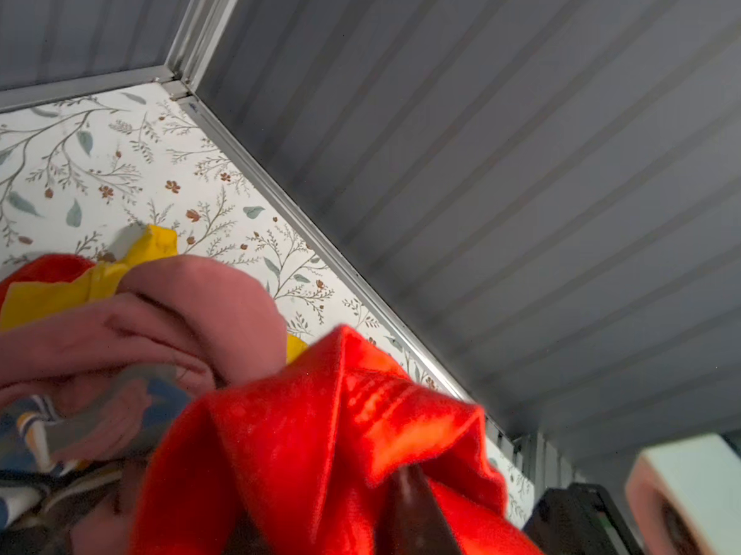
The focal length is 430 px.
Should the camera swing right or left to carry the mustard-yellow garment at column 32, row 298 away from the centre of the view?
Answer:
right
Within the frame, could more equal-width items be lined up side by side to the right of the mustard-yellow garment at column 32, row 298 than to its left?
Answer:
yes
